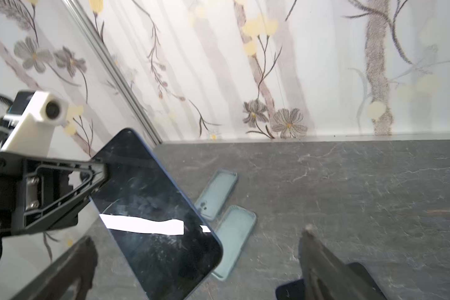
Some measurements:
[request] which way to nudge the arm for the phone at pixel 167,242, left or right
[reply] Left
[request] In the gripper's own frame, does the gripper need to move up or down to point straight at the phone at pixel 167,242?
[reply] Down
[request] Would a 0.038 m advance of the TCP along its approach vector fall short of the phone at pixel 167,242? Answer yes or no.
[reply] Yes
